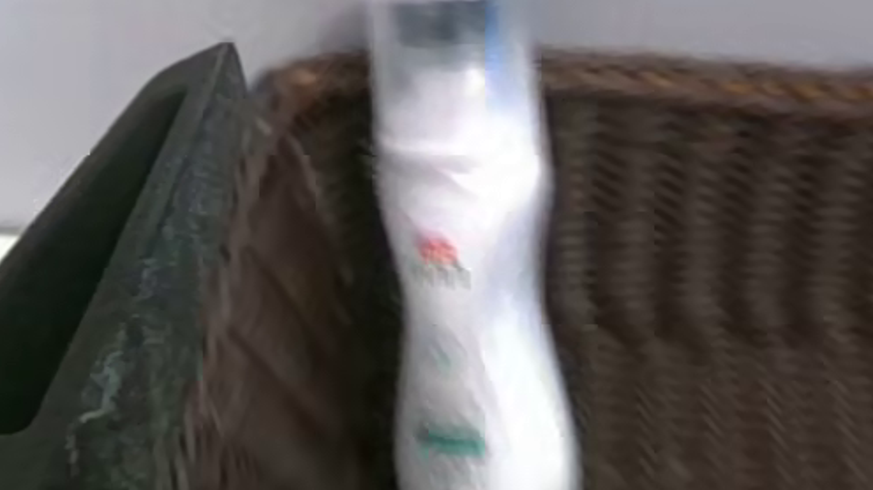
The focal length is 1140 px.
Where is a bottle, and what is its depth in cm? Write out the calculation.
Position in the image: (466, 274)
Edge pixels: (394, 268), (543, 254)
Apparent span = √((543 − 394)² + (268 − 254)²) = 150 px
True span ≈ 4.0 cm
Distance from the camera = focal length × true span ÷ apparent span = 1140 × 4.0 ÷ 150 = 30.4 cm
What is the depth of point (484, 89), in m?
0.287
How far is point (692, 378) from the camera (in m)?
0.362
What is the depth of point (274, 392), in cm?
29.8
